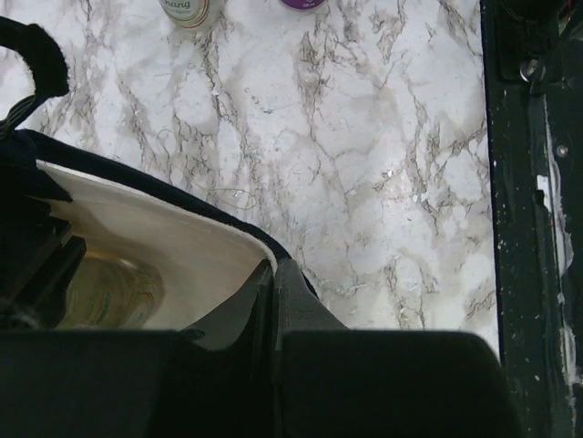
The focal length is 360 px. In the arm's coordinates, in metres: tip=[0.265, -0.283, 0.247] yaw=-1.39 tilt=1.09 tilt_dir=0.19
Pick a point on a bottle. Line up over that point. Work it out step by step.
Bottle: pixel (193, 14)
Going straight down, the gripper lands at: (293, 289)
Gap right in the image ≈ -0.103 m
Gap up in the image ≈ 0.290 m
Image right, in the arm's axes = (cos(yaw), sin(yaw)) = (cos(-1.39), sin(-1.39)) = (0.180, -0.984)
Image up, in the arm's axes = (-sin(yaw), cos(yaw)) = (0.984, 0.180)
Move = gap right * image right + gap up * image up = -0.103 * (0.180, -0.984) + 0.290 * (0.984, 0.180) = (0.267, 0.154) m
Goal = tip + move = (0.265, -0.283) + (0.267, 0.154) = (0.532, -0.129) m
Distance to move = sqrt(0.267^2 + 0.154^2) = 0.308 m
Lined up before the move (within 0.02 m)? 0.308 >= 0.02, so no
